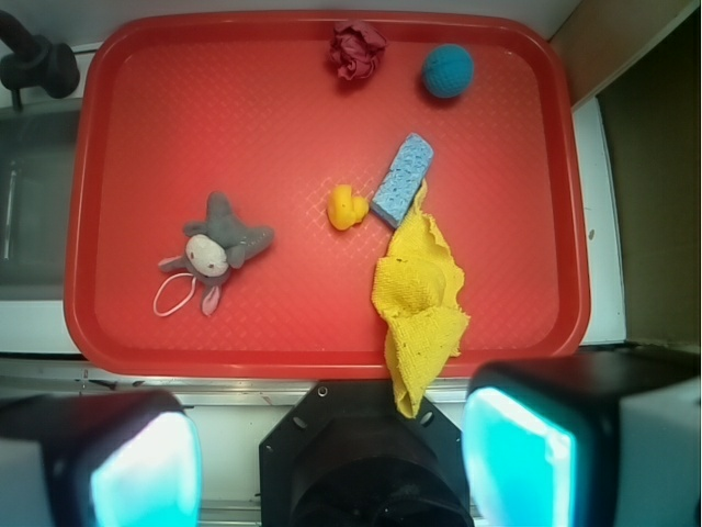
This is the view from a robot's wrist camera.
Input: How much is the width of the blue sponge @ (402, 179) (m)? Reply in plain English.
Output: From the image, the width of the blue sponge @ (402, 179) is estimated at 0.026 metres.
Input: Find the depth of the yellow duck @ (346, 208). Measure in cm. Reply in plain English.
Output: The yellow duck @ (346, 208) has a depth from the camera of 26.3 centimetres.
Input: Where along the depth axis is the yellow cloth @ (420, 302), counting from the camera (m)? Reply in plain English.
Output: From the viewpoint of this photo, the yellow cloth @ (420, 302) is 0.255 metres away.
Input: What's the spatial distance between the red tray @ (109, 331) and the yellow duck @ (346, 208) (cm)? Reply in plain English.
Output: The red tray @ (109, 331) and the yellow duck @ (346, 208) are 20.8 centimetres apart.
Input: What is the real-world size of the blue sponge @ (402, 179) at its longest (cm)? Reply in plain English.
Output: The true length of the blue sponge @ (402, 179), not its pixel size, is 6.9 centimetres.
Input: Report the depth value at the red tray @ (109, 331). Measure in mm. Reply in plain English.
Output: From where the picture was taken, the red tray @ (109, 331) is about 277 millimetres away.
